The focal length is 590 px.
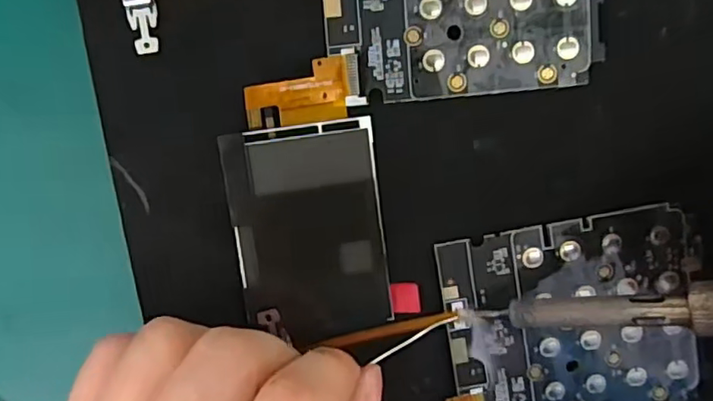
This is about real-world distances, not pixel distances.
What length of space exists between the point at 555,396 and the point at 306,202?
97mm

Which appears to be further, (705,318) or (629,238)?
(629,238)

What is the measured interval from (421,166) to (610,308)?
61 mm

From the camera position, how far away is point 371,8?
16.2cm

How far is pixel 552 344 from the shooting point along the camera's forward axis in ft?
0.60

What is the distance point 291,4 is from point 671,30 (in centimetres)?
10.9

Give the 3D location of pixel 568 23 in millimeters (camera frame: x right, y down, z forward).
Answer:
(58, -49, 167)

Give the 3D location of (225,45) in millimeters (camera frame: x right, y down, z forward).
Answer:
(-37, -43, 160)

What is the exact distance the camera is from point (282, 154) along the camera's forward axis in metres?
0.17

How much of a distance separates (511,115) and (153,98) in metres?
0.10

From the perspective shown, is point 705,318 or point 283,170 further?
point 283,170

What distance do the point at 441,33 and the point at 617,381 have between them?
117 millimetres

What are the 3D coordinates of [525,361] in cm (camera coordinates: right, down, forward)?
(5.0, 4.9, 18.2)

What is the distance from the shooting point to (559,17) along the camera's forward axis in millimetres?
167

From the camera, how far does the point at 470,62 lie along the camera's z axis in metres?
0.17

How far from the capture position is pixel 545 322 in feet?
0.53

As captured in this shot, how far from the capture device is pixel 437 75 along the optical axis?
16.6 cm

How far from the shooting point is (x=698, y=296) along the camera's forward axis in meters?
0.14

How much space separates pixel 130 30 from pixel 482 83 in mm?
99

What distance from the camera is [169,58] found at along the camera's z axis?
0.529 ft
